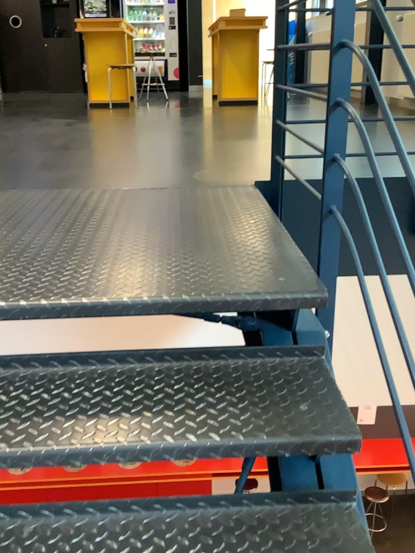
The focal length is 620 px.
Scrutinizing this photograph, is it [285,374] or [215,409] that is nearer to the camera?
[215,409]

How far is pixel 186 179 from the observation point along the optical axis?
2.77m

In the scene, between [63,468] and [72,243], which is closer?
[63,468]

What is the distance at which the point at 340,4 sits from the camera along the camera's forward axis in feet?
4.68

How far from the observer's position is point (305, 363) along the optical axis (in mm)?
1434

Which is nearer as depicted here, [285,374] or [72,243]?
[285,374]

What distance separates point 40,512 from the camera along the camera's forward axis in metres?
1.21

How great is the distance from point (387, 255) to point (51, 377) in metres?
1.43

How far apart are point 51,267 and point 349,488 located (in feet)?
2.93

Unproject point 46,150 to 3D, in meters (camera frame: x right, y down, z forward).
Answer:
(-0.93, -0.73, 3.60)

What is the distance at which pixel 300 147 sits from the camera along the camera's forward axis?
3181 millimetres

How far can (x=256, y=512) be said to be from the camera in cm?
122

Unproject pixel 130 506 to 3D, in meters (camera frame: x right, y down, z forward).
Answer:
(-0.15, 0.45, 1.21)

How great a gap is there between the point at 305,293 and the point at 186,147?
2389 mm

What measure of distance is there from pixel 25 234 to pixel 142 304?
72cm

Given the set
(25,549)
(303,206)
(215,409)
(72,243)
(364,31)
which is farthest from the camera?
(303,206)

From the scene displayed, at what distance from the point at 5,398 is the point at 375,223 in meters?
1.36

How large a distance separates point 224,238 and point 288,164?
4.25 feet

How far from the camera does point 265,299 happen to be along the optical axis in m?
1.42

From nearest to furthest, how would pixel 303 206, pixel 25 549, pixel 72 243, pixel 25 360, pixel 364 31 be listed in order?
pixel 25 549 → pixel 364 31 → pixel 25 360 → pixel 72 243 → pixel 303 206

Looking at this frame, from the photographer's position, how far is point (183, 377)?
1.40 m

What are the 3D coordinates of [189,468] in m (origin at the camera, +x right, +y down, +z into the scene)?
(-0.04, 0.37, 1.21)

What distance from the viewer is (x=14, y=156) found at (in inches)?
135
